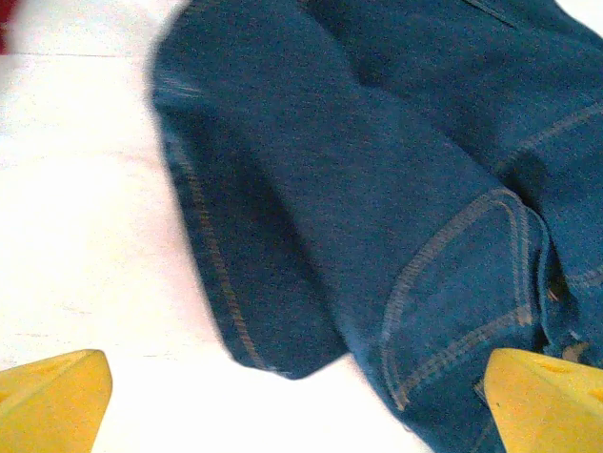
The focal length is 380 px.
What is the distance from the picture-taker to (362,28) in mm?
213

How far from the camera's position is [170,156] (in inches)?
7.31

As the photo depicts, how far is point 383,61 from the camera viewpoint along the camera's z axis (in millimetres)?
215

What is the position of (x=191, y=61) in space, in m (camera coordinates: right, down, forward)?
(-0.043, -0.064, 0.144)

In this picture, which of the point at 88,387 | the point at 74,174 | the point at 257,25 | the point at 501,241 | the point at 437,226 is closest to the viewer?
the point at 88,387

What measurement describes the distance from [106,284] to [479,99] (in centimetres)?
23.5

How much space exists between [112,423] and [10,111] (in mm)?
169

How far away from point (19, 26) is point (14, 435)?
0.17m

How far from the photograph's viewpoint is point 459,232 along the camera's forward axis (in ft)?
0.74

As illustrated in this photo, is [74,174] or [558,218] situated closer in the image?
[74,174]

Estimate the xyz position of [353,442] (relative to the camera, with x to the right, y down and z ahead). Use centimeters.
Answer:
(3.8, 15.8, 27.2)

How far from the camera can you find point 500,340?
29.3 centimetres

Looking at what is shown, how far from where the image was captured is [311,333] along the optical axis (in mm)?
192

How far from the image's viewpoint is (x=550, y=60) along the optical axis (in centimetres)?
21.3

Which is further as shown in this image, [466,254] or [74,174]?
[466,254]

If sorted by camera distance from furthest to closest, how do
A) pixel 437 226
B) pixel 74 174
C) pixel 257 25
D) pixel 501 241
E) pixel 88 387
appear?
pixel 501 241 > pixel 437 226 > pixel 74 174 > pixel 257 25 > pixel 88 387

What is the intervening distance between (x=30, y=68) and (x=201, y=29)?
3.36 inches

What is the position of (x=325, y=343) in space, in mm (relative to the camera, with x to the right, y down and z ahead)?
(12, 62, 197)

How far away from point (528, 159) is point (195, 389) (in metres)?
0.25

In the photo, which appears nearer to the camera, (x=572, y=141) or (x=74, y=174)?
(x=74, y=174)

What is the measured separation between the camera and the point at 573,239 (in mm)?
256

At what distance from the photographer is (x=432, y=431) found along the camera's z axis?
28.0cm
